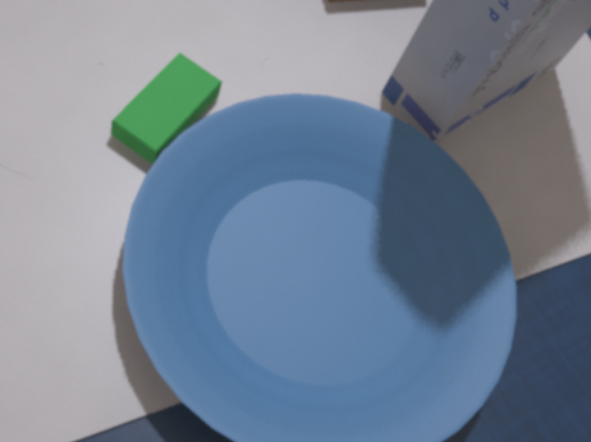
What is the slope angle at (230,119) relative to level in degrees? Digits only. 29
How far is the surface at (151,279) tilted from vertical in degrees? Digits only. 60
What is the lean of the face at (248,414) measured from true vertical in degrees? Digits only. 60
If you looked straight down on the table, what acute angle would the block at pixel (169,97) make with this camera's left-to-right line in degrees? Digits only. 56
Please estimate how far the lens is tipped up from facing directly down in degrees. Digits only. 28
